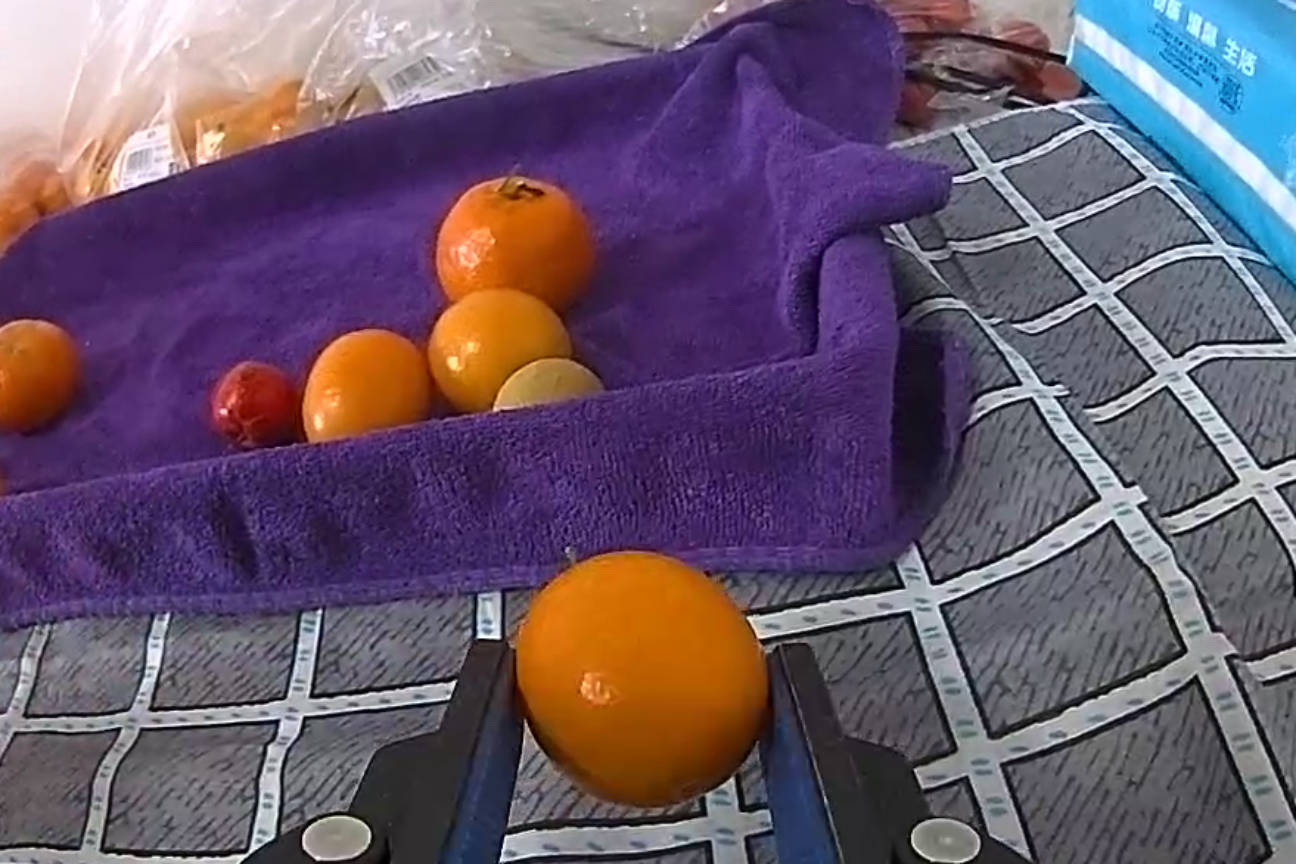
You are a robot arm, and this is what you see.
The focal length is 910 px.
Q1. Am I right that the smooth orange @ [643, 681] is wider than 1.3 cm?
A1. yes

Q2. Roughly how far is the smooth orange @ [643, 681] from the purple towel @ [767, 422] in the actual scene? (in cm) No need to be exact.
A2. I'd say 7 cm.

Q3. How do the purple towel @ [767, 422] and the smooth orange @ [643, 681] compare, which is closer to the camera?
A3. The closer one is the smooth orange.

